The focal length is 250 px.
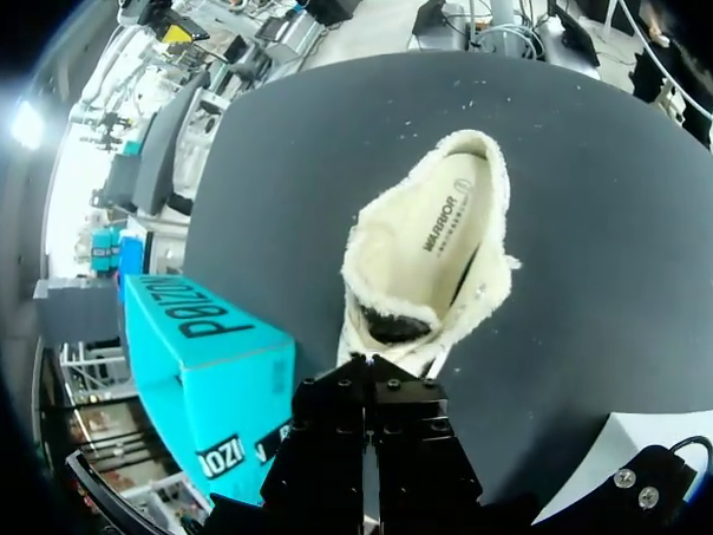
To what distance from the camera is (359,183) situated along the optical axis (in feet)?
0.88

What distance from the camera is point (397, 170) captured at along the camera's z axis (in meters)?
0.24

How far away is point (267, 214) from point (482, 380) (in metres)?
0.34

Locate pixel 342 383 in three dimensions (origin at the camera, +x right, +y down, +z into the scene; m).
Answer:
(-0.005, 0.043, 0.085)

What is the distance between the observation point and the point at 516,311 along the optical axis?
7.30 inches

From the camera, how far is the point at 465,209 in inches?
7.40

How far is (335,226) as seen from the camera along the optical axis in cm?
27.9

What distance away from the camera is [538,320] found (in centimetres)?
17.4

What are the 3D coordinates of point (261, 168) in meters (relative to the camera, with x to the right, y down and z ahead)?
(-0.152, -0.157, 0.355)

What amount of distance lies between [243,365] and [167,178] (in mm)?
1041

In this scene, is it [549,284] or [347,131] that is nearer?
[549,284]

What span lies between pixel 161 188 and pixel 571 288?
1280 millimetres

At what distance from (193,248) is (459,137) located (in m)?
0.54

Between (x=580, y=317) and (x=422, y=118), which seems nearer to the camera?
(x=580, y=317)

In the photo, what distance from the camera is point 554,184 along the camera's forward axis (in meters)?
0.17

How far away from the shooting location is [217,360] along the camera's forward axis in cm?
20.0

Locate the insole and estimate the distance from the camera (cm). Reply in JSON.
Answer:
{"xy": [438, 233], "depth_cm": 19.5}

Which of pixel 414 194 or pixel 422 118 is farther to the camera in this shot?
pixel 422 118
